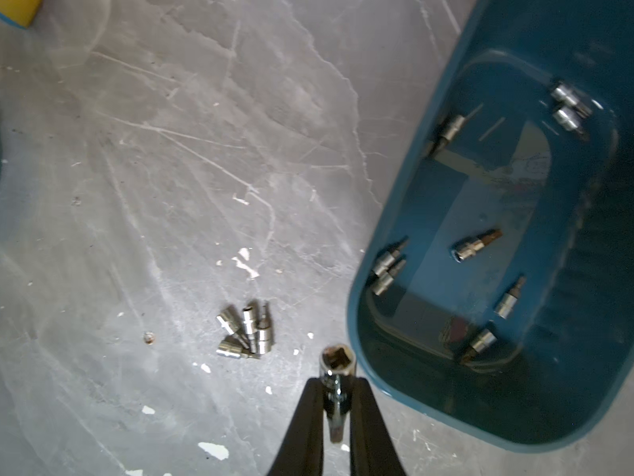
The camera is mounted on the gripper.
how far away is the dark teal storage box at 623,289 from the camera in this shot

The dark teal storage box at 623,289 sits about 0.16 metres away.

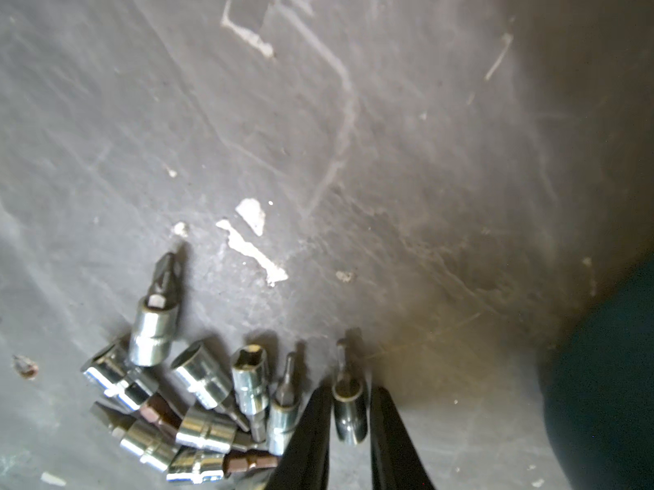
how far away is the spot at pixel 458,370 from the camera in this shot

The spot at pixel 458,370 sits about 0.09 metres away.

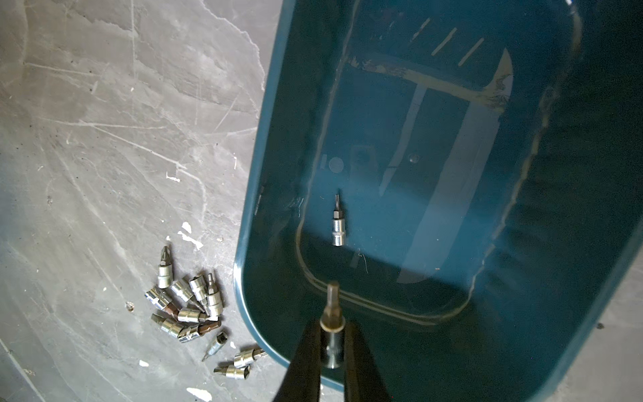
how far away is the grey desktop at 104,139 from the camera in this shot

The grey desktop at 104,139 sits about 0.19 metres away.

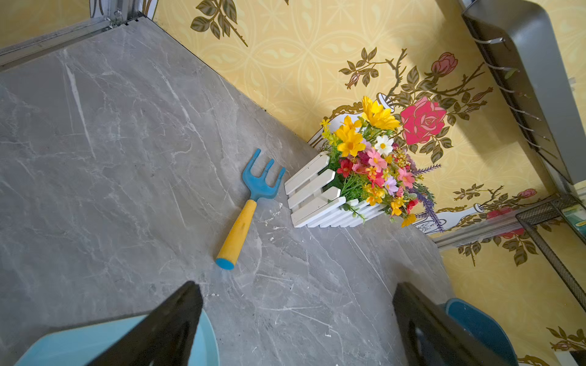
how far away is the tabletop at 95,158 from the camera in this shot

The tabletop at 95,158 sits about 0.24 metres away.

